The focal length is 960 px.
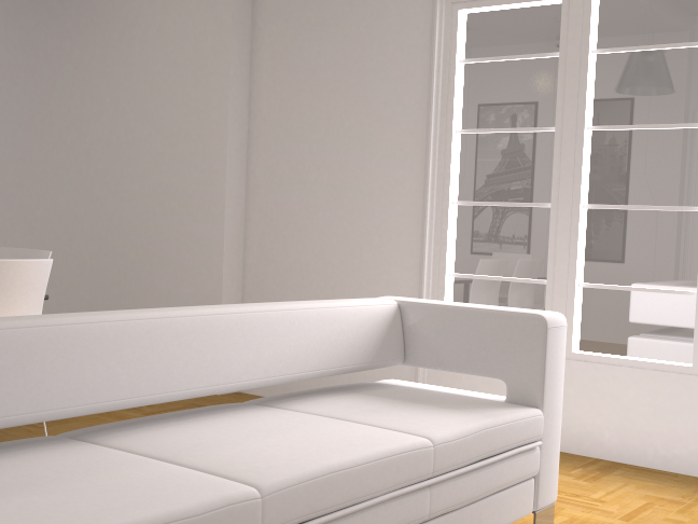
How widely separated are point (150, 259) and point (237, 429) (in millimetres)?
4042

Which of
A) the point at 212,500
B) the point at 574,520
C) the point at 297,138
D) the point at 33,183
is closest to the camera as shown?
the point at 212,500

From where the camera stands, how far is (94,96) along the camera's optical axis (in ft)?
23.1

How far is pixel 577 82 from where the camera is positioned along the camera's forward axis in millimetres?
4923

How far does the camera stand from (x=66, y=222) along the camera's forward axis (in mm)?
7238

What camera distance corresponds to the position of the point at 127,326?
2.73 m

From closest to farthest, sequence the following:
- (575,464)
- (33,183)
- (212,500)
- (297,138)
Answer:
(212,500), (575,464), (297,138), (33,183)

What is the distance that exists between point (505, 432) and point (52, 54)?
5.41 m

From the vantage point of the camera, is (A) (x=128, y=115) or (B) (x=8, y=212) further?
(B) (x=8, y=212)

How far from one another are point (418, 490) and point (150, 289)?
13.8ft

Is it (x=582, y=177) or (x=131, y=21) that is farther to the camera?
(x=131, y=21)

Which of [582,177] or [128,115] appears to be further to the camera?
[128,115]

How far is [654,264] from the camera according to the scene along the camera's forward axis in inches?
186

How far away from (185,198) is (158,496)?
177 inches

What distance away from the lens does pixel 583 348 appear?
495 centimetres

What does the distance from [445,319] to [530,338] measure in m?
0.37

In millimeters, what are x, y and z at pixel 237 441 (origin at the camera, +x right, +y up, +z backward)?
(-307, -496, -2645)

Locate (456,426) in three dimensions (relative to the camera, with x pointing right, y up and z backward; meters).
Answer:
(0.34, -0.52, -3.00)

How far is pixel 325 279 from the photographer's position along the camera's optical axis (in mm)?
5954

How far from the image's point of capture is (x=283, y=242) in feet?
20.2

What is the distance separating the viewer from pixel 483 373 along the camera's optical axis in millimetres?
3581

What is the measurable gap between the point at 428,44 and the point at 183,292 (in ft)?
7.69

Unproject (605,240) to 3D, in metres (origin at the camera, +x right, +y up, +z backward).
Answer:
(1.33, 0.11, -4.88)
